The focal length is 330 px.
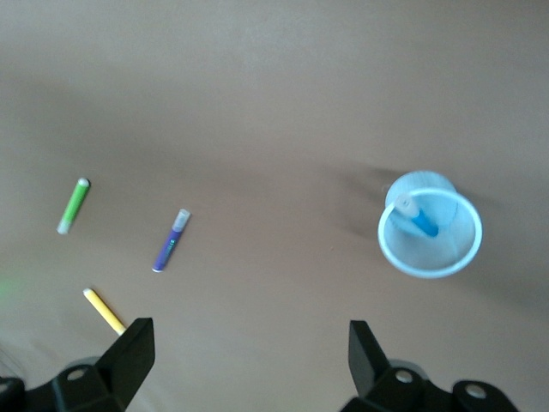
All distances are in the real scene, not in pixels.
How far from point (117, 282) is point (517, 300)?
627 millimetres

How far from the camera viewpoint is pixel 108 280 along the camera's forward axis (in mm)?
621

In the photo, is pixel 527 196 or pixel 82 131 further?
pixel 82 131

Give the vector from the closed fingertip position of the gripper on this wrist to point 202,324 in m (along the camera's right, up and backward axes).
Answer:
(-0.117, -0.145, -0.412)

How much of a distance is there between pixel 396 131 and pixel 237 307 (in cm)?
35.8

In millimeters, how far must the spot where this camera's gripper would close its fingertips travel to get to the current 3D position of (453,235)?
290

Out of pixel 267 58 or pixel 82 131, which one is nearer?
pixel 267 58

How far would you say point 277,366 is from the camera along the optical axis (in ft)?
1.80

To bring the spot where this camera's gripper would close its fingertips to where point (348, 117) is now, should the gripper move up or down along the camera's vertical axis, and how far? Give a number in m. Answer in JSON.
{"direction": "up", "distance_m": 0.167}

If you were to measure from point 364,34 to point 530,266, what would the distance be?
0.32 m

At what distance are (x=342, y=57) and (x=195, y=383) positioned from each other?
61.1 centimetres

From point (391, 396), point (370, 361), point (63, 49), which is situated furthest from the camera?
point (63, 49)

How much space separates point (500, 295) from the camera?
0.40 m

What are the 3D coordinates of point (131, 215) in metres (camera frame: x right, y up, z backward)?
(-0.242, -0.013, -0.552)

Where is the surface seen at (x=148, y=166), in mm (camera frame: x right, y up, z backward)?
(-197, 64, -511)

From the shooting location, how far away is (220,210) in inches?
19.39

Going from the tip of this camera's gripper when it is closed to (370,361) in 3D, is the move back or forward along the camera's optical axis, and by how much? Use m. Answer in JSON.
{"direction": "back", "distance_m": 0.049}

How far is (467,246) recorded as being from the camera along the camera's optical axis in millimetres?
319

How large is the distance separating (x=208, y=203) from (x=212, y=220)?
0.03m

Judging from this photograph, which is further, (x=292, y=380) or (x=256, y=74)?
(x=292, y=380)

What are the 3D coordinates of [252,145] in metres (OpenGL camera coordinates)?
(-0.032, 0.083, -0.445)

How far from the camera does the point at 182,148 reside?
1.581ft

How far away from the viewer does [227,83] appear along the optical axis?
43.0 cm

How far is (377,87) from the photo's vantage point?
374 mm

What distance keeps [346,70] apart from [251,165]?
16.9cm

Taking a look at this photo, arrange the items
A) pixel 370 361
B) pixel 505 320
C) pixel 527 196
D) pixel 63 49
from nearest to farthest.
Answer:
pixel 370 361 → pixel 527 196 → pixel 505 320 → pixel 63 49

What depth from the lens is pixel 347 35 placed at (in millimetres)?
368
